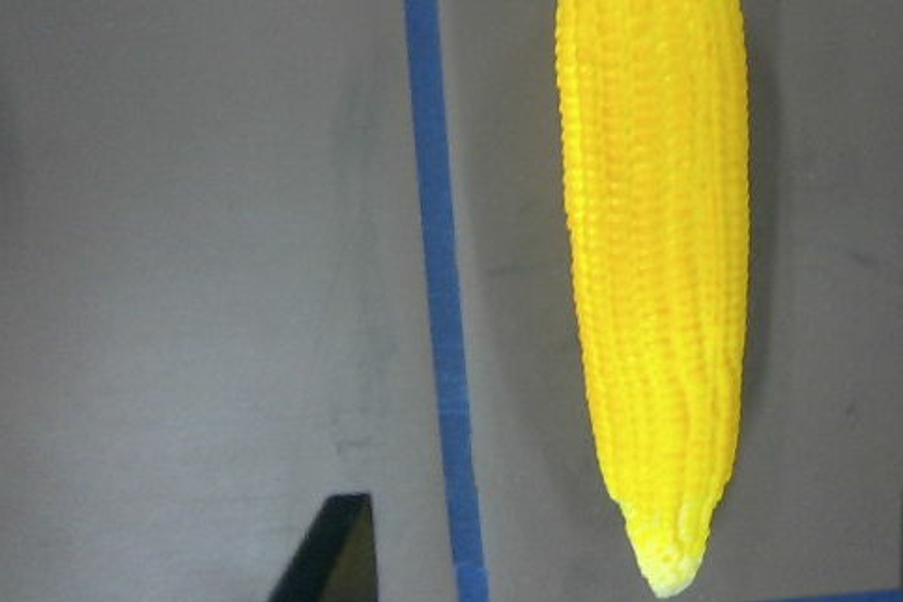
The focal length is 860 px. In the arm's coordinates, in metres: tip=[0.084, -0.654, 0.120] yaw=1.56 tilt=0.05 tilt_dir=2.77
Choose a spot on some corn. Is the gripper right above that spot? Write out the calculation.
Corn: pixel (649, 21)
Going straight down, the gripper lands at: (610, 402)
Error right in the image ≈ 0.011 m
Error up in the image ≈ 0.099 m
Image right, in the arm's axes = (cos(yaw), sin(yaw)) = (cos(1.56), sin(1.56)) = (0.011, 1.000)
Image up, in the arm's axes = (-sin(yaw), cos(yaw)) = (-1.000, 0.011)
Move = error right * image right + error up * image up = 0.011 * (0.011, 1.000) + 0.099 * (-1.000, 0.011) = (-0.099, 0.012) m
New position = tip + move = (0.084, -0.654) + (-0.099, 0.012) = (-0.015, -0.642) m
Distance to move = sqrt((-0.099)^2 + 0.012^2) = 0.100 m
Lined up (within 0.02 m)? 0.100 >= 0.02, so no
